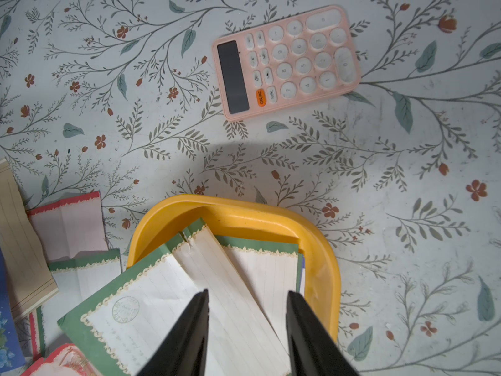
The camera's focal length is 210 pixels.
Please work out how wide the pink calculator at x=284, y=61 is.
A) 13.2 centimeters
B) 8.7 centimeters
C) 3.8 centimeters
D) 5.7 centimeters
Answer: B
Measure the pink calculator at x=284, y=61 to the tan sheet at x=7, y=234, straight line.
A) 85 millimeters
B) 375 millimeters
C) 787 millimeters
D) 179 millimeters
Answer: B
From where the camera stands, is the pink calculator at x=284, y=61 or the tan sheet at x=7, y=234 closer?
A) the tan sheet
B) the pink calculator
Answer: B
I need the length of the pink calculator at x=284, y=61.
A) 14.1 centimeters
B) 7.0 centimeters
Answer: A
